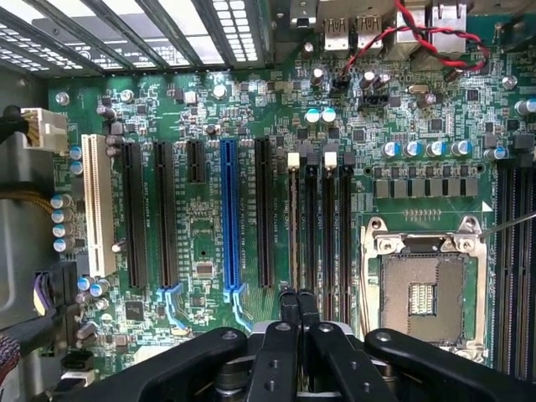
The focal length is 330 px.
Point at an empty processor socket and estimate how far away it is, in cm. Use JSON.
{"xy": [425, 295], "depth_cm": 20.1}
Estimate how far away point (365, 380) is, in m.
0.076
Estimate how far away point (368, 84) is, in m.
0.190
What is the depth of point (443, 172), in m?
0.195
